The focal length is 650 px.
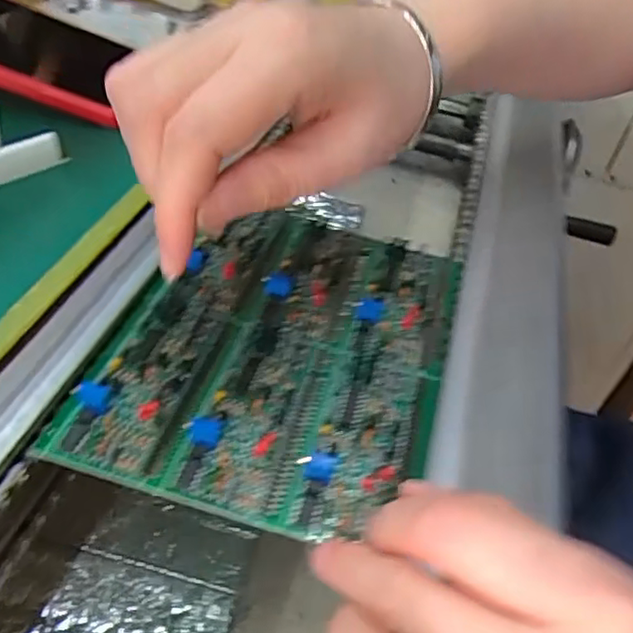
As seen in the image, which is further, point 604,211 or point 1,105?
point 604,211

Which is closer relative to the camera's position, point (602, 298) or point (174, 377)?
point (174, 377)

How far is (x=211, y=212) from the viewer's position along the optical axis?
0.183m

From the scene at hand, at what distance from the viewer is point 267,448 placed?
225mm

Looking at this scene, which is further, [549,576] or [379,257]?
[379,257]

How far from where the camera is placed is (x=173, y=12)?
17.86 inches

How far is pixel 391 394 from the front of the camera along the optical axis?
0.251 metres

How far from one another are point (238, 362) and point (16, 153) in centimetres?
14.9

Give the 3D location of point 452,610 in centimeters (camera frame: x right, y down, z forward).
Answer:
(3.0, 6.4, 14.2)

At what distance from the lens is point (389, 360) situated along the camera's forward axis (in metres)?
0.264

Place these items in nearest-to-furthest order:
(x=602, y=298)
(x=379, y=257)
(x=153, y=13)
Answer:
(x=379, y=257) < (x=153, y=13) < (x=602, y=298)

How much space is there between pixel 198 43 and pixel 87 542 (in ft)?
0.721

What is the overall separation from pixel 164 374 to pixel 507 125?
0.263 meters

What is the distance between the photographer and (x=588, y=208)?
881mm

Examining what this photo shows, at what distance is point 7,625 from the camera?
262 mm

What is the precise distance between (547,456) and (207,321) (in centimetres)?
14.0

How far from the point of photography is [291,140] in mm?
194

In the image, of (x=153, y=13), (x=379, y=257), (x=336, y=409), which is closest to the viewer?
(x=336, y=409)

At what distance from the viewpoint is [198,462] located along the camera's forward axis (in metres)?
0.218

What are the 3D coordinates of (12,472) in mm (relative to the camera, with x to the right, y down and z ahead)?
(-98, 50, 209)

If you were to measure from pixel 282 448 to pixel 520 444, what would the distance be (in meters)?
0.085

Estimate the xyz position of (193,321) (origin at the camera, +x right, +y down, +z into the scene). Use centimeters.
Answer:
(-5.0, 0.2, 26.5)

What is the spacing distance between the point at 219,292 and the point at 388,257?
0.087 metres
